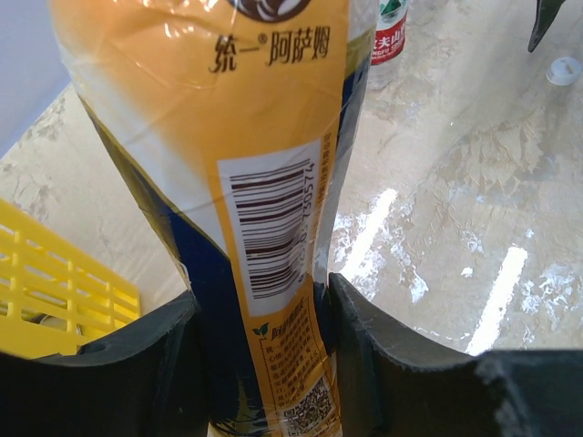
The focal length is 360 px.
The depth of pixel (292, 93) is 5.6 cm.
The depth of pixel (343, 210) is 37.0 cm.
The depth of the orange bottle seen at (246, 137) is 5.6 cm.
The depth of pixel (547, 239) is 32.5 cm.
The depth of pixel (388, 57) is 37.5 cm.
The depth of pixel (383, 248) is 34.8 cm.
